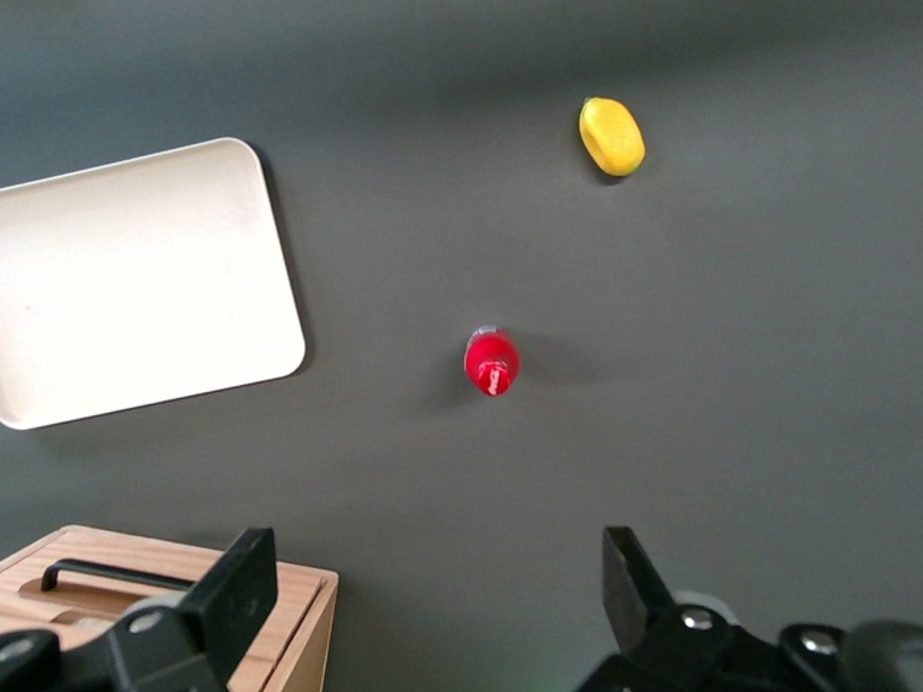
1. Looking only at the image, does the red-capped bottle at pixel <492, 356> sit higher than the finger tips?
Yes
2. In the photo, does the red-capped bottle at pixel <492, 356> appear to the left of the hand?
No
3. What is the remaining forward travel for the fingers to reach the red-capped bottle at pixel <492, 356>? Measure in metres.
~0.315 m
